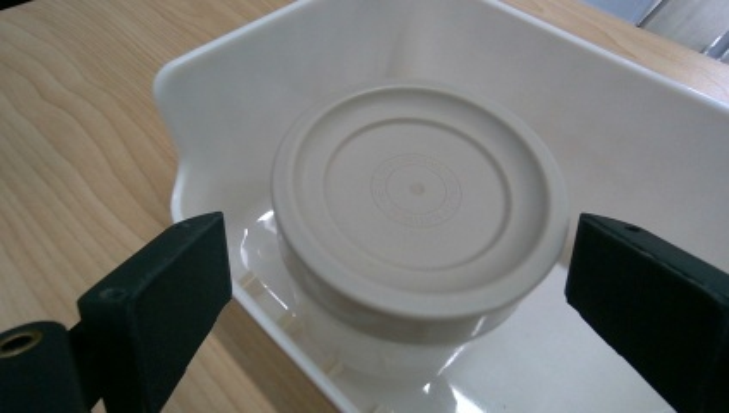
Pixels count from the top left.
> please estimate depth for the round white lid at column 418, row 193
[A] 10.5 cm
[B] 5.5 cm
[A]
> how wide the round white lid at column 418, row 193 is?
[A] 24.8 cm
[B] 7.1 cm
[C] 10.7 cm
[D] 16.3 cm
[B]
